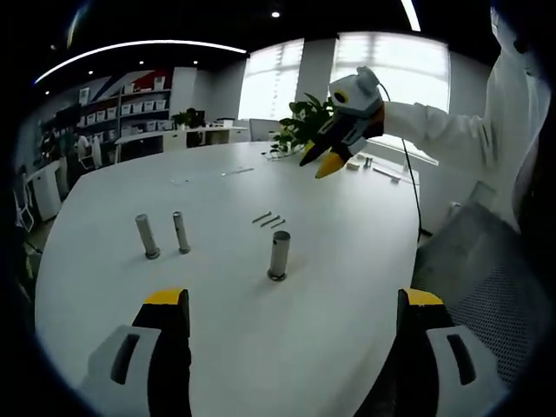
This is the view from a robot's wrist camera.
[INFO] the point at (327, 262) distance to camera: 27 cm.
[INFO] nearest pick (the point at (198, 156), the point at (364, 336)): The point at (364, 336).
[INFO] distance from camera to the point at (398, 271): 26 cm.
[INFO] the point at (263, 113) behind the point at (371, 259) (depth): 312 cm.
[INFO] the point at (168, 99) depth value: 340 cm.
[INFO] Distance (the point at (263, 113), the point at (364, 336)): 397 cm.
